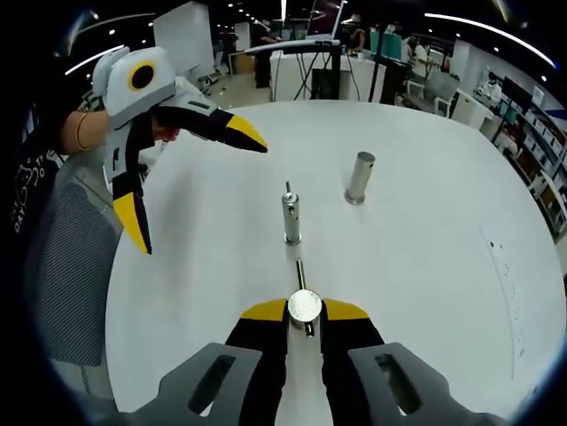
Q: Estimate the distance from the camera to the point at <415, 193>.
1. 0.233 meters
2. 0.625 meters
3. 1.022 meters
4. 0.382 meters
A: 1
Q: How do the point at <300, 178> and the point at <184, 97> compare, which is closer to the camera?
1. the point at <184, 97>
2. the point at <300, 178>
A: 1
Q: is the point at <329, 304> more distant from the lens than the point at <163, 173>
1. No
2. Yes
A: 1
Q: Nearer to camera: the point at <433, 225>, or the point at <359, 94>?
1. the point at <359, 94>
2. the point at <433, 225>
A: 2
